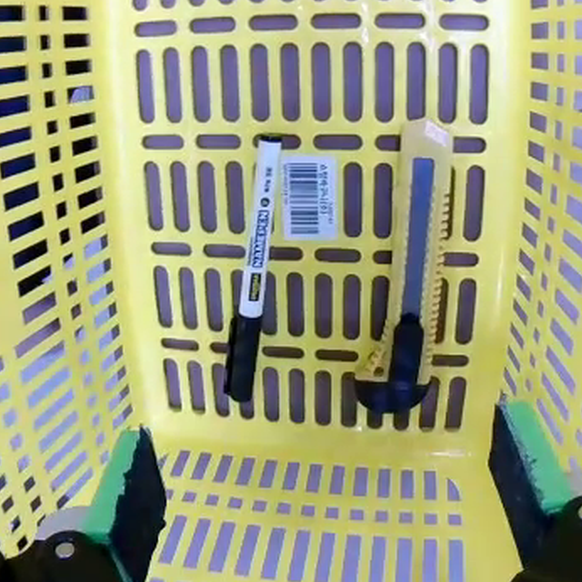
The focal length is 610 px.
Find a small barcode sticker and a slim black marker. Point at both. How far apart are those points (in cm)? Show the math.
Small barcode sticker: pixel (308, 177), depth: about 28.3 cm
Slim black marker: pixel (244, 337), depth: about 30.4 cm
Offset in the image plane: about 8.4 cm
Depth offset = 30.4 - 28.3 = 2.1 cm
Total distance = sqrt(offset in the image plane^2 + depth offset^2) = sqrt(8.4^2 + 2.1^2) = 8.7 cm
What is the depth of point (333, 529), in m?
0.285
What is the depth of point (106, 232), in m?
0.296
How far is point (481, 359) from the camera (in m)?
0.300
